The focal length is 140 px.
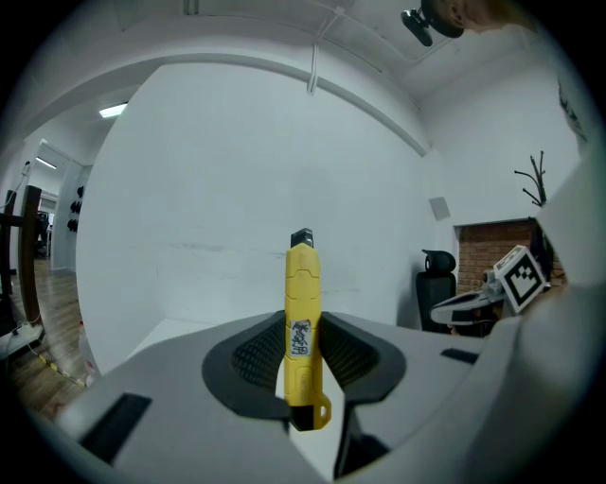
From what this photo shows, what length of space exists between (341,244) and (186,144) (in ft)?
2.674

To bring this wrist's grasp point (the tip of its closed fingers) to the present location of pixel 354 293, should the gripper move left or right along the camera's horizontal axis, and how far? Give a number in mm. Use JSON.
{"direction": "right", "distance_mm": 254}

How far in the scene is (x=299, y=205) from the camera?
58.8cm

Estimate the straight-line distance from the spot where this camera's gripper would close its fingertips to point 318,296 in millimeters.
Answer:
10

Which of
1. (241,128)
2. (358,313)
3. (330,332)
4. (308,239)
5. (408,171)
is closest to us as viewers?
(330,332)

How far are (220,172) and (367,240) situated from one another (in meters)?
0.752

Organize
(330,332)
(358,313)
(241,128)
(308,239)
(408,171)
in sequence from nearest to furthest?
(330,332) < (308,239) < (241,128) < (358,313) < (408,171)

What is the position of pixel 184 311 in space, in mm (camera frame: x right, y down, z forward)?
(-439, 258, 410)

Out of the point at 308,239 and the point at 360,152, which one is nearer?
the point at 308,239

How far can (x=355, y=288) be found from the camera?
677 mm

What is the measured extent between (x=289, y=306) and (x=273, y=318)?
0.051 ft

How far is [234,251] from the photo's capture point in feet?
1.612

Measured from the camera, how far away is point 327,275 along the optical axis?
0.621 m

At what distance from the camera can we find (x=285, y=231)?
1.845 ft

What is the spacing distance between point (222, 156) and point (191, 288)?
52.3cm

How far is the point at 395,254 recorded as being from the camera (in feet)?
2.636

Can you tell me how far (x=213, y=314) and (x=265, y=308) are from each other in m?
0.200

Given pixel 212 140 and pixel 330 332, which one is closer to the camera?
pixel 330 332

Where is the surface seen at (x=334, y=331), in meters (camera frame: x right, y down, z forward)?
(0.022, 0.062, 0.089)

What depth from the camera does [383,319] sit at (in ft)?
2.480

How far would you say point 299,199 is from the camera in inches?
23.20

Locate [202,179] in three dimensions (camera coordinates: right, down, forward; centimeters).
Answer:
(-38.1, -24.0, 45.2)

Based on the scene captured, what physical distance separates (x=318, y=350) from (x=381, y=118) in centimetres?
143.2

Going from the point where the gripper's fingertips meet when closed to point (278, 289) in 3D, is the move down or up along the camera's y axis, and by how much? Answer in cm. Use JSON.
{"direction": "down", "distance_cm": 13.5}

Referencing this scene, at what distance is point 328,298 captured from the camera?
2.027 feet

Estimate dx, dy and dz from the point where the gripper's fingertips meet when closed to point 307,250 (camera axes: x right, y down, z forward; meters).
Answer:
(-0.004, -0.046, 0.013)

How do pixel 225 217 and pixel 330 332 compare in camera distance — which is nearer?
pixel 330 332
